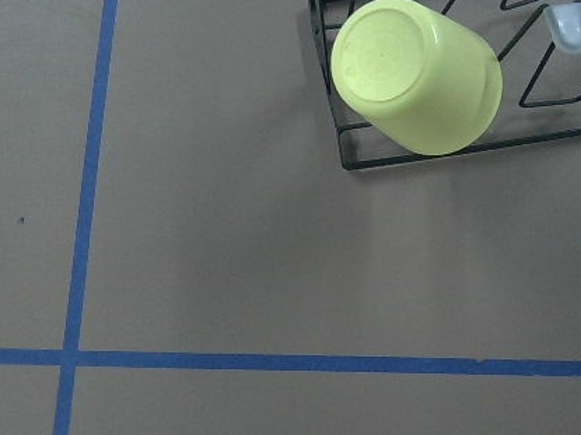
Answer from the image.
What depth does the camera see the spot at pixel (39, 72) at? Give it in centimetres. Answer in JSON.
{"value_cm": 48.7}
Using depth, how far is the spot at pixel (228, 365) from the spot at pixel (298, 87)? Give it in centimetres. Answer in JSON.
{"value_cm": 19.9}
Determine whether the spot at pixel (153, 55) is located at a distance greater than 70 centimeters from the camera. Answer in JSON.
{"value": false}
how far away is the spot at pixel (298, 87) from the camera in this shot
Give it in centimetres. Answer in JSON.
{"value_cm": 46.6}
